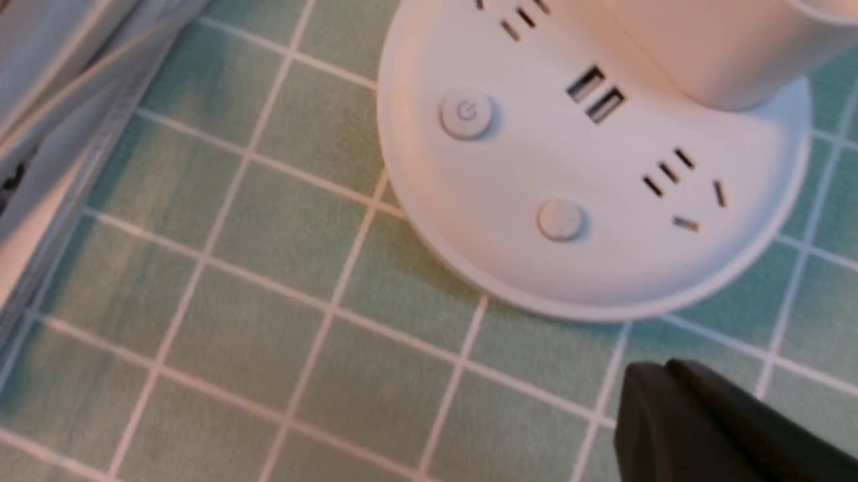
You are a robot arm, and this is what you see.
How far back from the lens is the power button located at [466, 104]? 18 cm
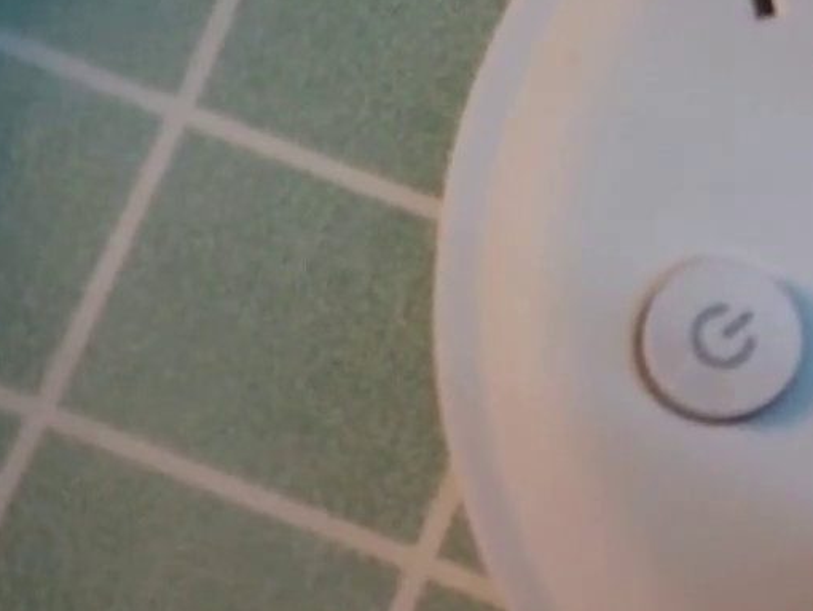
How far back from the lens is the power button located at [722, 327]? 13 cm
